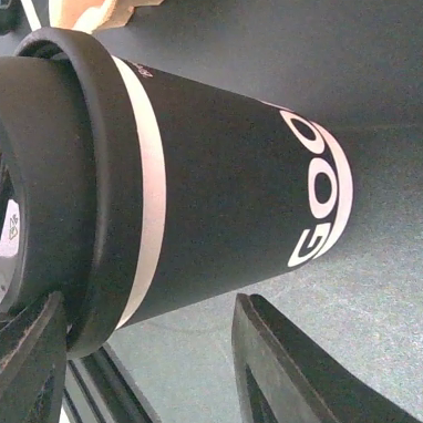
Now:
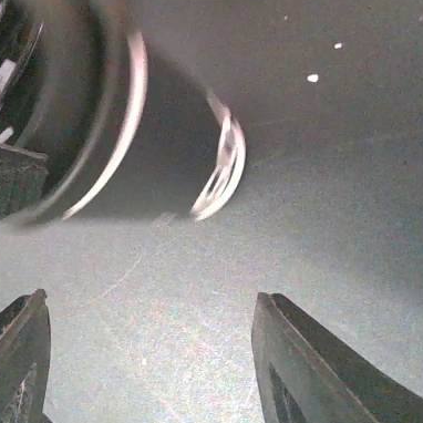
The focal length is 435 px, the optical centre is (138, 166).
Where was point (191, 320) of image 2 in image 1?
hidden
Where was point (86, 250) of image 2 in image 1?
hidden
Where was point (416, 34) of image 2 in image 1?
out of view
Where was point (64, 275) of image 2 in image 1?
hidden
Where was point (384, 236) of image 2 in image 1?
out of view
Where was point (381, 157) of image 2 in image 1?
out of view
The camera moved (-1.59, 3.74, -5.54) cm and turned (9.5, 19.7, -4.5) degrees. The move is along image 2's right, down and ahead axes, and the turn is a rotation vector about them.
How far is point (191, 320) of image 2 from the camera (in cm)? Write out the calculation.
Same point in image 1: hidden, so can't triangulate
Estimated depth: about 21.2 cm
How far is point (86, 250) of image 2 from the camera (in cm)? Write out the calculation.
Same point in image 1: hidden, so can't triangulate
Estimated depth: about 26.3 cm
